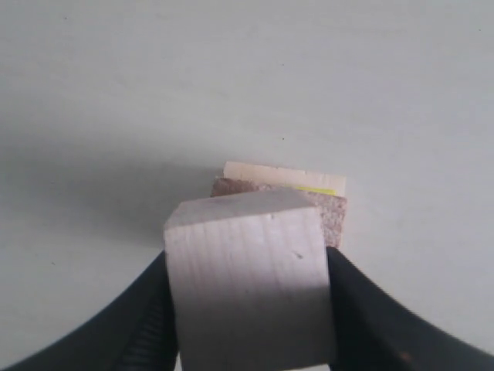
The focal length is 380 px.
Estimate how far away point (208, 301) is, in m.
0.08
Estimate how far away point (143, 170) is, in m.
0.35
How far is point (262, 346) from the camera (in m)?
0.09
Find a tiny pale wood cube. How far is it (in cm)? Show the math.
Pixel: (248, 264)
Edges: (171, 293), (327, 273)
Span in the image = √((327 − 171)² + (293 − 273)²) = 157 px
Actual span ≈ 3.9 cm
Depth = focal length × actual span ÷ span in the image = 380 × 3.9 ÷ 157 = 9.4 cm
